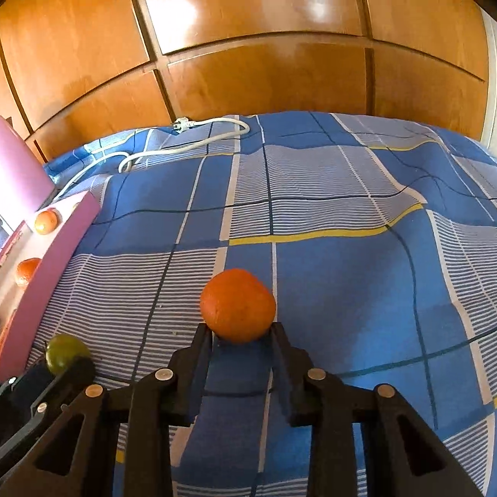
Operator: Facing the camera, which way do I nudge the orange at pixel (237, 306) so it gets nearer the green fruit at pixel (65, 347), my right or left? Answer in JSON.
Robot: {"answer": "right"}
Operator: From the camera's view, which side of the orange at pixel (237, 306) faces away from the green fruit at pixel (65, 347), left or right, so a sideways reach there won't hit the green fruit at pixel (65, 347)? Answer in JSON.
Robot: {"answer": "right"}
